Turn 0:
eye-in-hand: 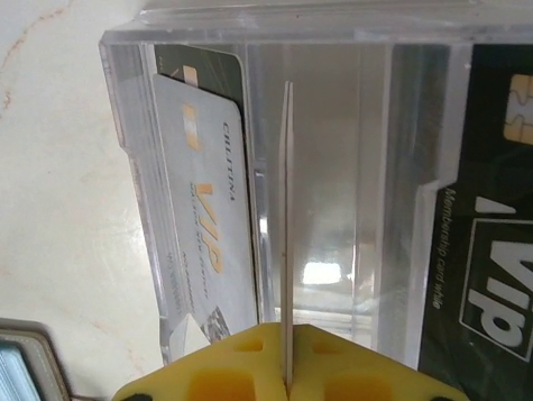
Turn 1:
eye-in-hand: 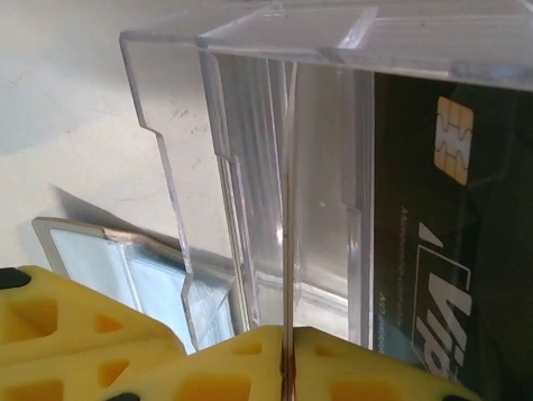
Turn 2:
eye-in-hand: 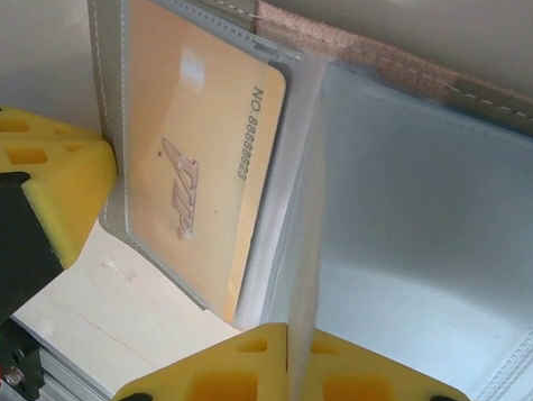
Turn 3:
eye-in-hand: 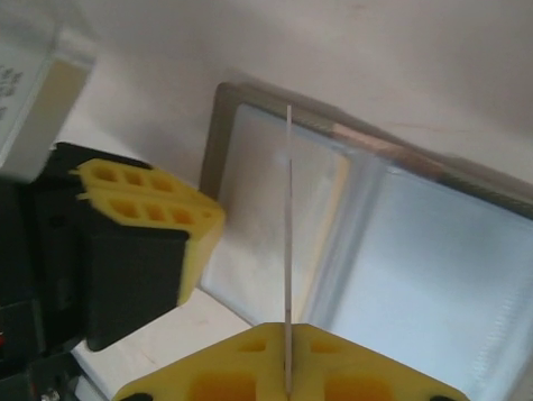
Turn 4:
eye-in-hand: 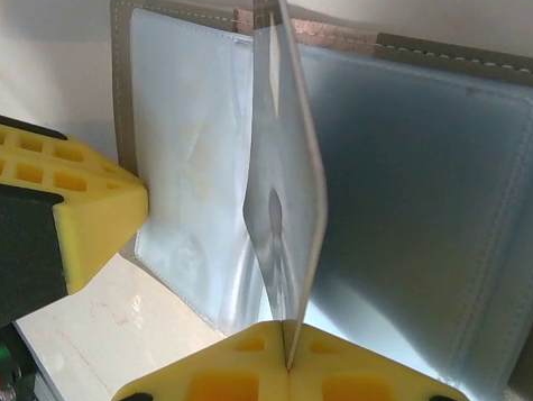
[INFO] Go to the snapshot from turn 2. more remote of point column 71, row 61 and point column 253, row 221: point column 71, row 61
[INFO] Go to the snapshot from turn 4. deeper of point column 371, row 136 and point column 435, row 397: point column 371, row 136
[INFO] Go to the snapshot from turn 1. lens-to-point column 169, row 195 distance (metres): 0.200
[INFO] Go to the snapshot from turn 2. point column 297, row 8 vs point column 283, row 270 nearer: point column 297, row 8
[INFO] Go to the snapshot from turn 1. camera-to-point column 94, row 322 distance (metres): 0.098
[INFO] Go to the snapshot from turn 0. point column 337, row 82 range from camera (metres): 0.122
